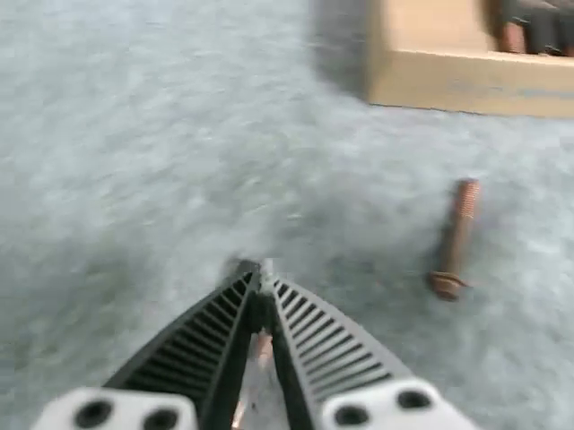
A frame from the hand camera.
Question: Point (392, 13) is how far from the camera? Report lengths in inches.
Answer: approximately 8.8 in

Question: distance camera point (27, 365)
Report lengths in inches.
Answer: approximately 7.9 in

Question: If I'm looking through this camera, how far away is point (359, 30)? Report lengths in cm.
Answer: approximately 28.3 cm

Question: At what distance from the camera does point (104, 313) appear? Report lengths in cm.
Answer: approximately 21.0 cm

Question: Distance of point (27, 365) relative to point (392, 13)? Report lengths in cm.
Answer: approximately 26.3 cm

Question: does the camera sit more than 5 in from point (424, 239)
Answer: yes

